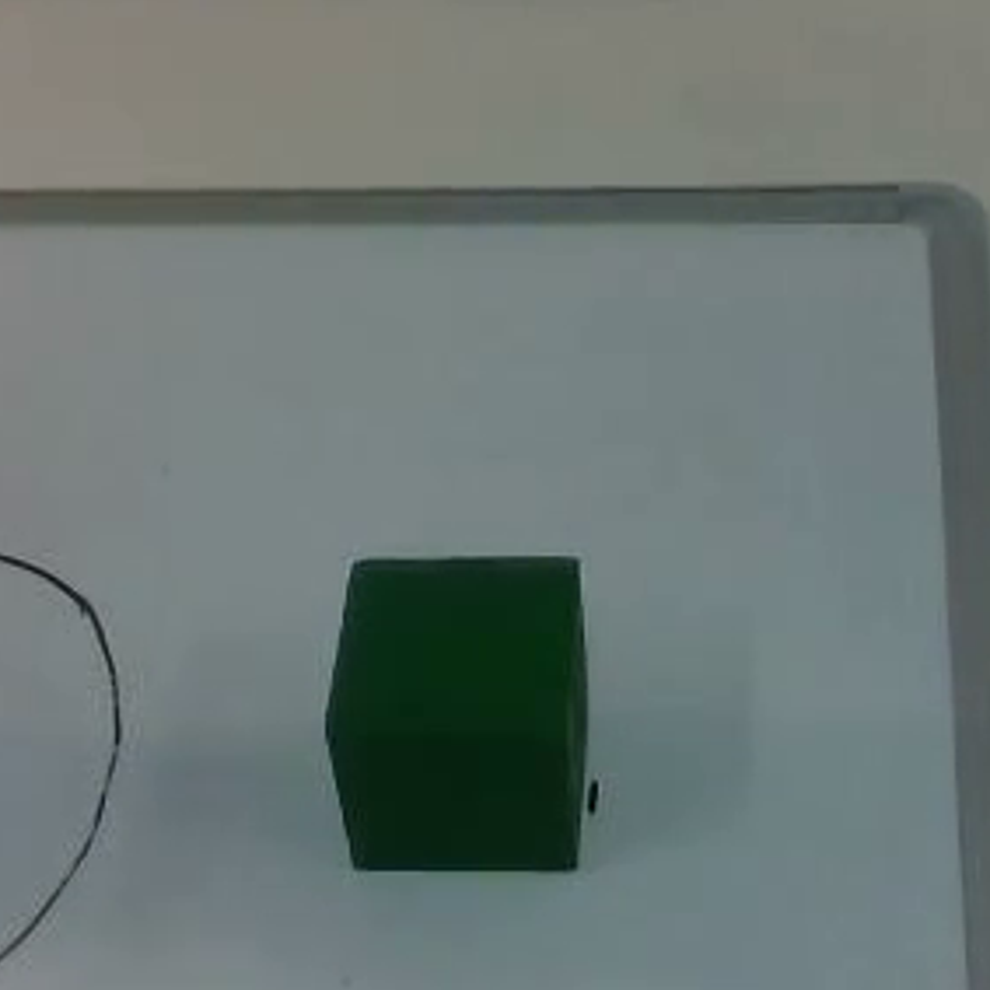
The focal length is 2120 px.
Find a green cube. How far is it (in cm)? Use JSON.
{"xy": [463, 715], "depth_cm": 42.2}
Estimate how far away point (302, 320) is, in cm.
58.6
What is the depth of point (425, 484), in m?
0.541
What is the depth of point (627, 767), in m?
0.477
